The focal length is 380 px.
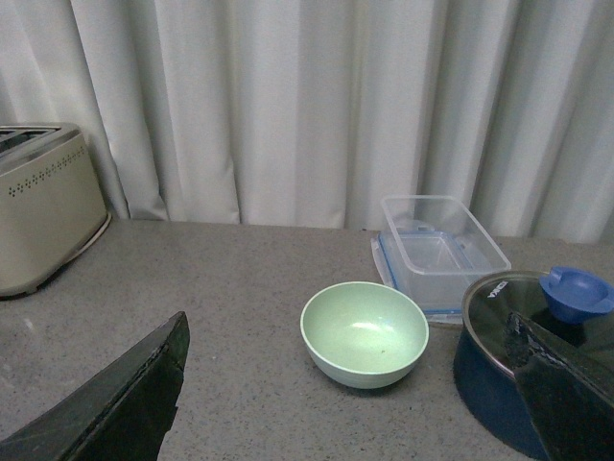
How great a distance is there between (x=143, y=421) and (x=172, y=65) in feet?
1.862

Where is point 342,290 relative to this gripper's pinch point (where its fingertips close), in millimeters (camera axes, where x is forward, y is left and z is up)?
(352, -33, -43)

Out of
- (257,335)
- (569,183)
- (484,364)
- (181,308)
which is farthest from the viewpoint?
(569,183)

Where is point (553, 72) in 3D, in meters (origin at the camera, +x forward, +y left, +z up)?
(0.535, -0.347, 0.230)

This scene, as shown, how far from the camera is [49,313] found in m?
0.504

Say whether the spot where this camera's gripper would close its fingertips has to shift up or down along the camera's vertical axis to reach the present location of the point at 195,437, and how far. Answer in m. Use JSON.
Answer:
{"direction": "down", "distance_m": 0.165}

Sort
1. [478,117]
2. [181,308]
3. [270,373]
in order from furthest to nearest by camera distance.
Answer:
[478,117], [181,308], [270,373]

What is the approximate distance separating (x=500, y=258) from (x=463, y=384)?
7.15 inches

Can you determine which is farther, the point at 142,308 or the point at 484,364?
the point at 142,308

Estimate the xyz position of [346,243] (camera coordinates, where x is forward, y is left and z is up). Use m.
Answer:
(0.631, -0.065, -0.014)

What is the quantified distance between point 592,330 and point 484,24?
0.415m

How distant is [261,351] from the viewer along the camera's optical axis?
43.8 centimetres

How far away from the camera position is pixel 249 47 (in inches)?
21.33

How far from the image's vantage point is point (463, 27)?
1.750 ft

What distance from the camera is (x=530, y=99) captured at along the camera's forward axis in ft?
1.866

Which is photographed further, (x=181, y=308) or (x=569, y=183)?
(x=569, y=183)

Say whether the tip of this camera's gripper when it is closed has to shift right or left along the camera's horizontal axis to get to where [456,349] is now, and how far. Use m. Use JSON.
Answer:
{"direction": "right", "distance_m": 0.151}

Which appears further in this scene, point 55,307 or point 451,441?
point 55,307

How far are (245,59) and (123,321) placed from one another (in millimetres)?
400

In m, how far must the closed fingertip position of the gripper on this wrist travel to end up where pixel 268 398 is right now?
0.323

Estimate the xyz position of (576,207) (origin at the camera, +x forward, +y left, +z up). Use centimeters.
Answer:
(63.7, -45.2, 4.6)

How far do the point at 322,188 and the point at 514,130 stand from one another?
31.8 cm

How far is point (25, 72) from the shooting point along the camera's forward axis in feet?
1.934

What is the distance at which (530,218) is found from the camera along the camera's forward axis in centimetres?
65.9

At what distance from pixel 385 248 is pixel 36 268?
491 mm

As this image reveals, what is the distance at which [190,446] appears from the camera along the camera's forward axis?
344mm

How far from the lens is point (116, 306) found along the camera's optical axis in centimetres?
51.1
